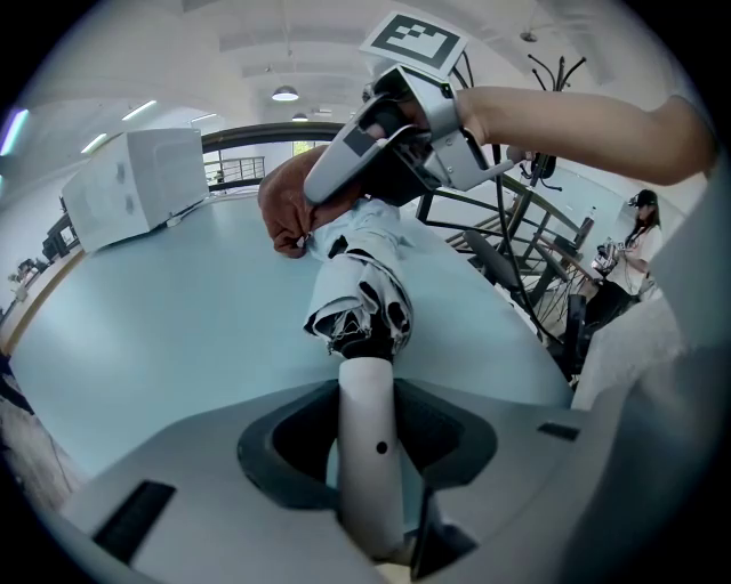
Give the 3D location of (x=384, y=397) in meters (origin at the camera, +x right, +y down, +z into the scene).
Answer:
(0.010, 0.056, 0.086)

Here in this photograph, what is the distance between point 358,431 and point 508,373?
146mm

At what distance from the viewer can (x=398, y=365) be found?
127 millimetres

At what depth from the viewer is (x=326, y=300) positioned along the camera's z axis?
0.099 m

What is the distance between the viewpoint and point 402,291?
0.108 m

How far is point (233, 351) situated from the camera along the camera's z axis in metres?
0.116

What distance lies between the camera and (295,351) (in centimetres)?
12.5

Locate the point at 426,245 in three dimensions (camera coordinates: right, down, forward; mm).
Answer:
(115, -93, 308)

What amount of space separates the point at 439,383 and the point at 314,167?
0.652 ft

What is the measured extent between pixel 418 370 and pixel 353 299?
0.260 feet

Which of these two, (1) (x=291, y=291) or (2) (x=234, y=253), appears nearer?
(1) (x=291, y=291)

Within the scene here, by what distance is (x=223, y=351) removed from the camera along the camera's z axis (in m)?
0.113

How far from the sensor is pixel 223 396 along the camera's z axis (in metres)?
0.089

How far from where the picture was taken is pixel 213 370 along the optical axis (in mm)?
101

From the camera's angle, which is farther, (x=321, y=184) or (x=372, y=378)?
(x=321, y=184)

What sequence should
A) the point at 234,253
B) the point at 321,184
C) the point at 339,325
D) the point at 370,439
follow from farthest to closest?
1. the point at 234,253
2. the point at 321,184
3. the point at 339,325
4. the point at 370,439

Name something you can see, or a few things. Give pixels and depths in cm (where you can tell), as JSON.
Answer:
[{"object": "pale blue bench", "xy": [159, 308]}, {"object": "umbrella", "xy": [362, 280], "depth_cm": 10.1}]

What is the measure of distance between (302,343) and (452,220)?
133.4 centimetres
